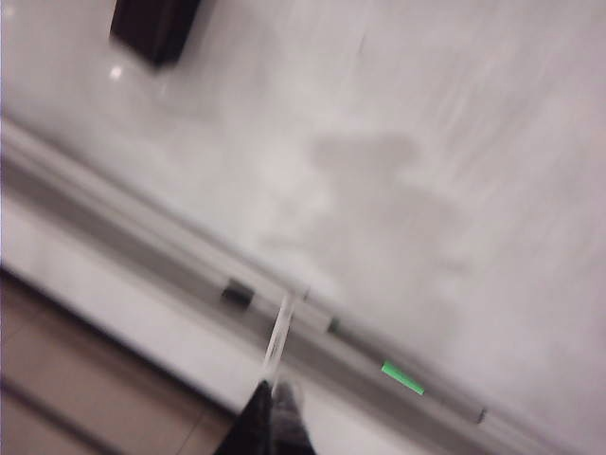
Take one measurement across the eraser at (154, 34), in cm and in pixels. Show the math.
Physical size ≈ 6.3 cm
Endpoints: (110, 34), (188, 34)
Apparent size = 188 − 110 = 78 px
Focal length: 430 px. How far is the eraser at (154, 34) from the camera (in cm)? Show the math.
Depth = focal length × physical size / apparent size = 430 × 6.3 / 78 = 34.7 cm
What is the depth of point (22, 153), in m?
0.50
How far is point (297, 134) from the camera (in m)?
0.37
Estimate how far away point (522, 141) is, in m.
0.30
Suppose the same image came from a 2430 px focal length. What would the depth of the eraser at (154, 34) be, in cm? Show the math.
Depth = focal length × physical size / apparent size = 2430 × 6.3 / 78 = 196.3 cm
